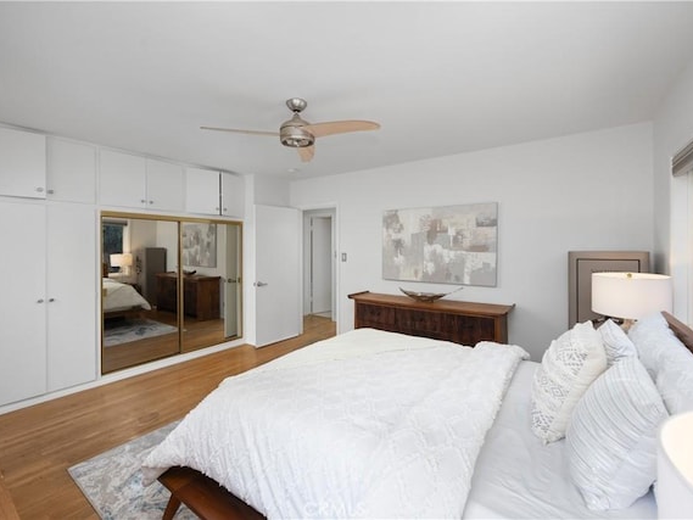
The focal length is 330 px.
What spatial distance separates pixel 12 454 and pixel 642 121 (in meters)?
5.42

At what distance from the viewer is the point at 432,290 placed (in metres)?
3.95

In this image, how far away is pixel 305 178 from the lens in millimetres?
5009

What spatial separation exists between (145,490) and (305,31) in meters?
2.67

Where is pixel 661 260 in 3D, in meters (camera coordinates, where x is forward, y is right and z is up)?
(2.49, 2.44, 0.00)

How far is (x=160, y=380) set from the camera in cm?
354

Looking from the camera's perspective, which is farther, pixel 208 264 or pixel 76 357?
pixel 208 264

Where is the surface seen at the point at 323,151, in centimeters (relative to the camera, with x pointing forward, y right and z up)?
(361, -25, 118)

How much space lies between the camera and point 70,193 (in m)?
3.24

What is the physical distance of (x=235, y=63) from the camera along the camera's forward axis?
1.93m

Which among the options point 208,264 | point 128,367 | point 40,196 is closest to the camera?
point 40,196

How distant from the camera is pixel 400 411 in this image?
4.70 ft

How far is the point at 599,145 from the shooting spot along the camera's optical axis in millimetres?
2941

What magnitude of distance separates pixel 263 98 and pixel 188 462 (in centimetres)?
223

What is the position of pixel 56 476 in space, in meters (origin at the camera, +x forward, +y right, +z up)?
(2.11, -1.80, -1.35)

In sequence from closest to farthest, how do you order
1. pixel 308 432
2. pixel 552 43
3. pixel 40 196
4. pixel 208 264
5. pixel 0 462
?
pixel 308 432 < pixel 552 43 < pixel 0 462 < pixel 40 196 < pixel 208 264

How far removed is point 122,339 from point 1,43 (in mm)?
2834

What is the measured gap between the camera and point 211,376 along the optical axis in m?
3.62

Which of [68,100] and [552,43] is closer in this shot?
[552,43]

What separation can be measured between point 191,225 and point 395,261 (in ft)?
8.56

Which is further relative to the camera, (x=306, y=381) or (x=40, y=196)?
(x=40, y=196)

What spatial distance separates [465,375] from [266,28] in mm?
2018

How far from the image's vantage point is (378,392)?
161 cm
